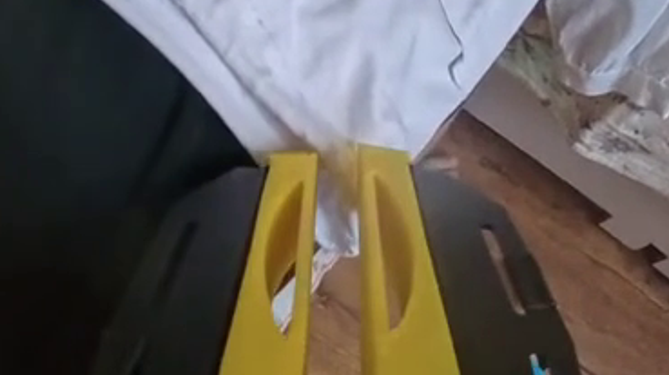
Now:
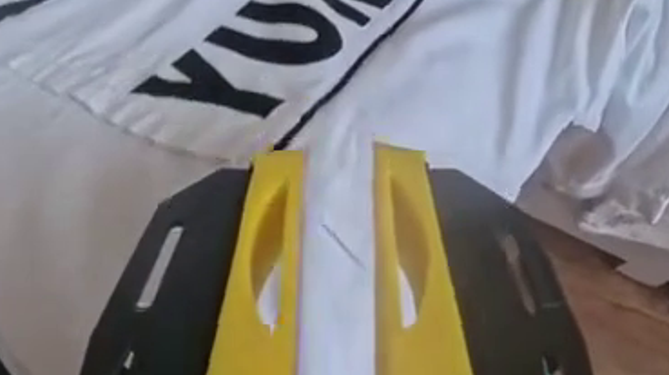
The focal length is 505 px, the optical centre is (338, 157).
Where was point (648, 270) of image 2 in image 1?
[631, 227]
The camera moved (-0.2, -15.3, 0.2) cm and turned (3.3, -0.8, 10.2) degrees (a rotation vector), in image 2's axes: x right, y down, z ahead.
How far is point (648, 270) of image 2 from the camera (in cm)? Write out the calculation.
Match in image 1: (631, 227)
Lens distortion: too large to triangulate
Depth ≈ 95.4 cm
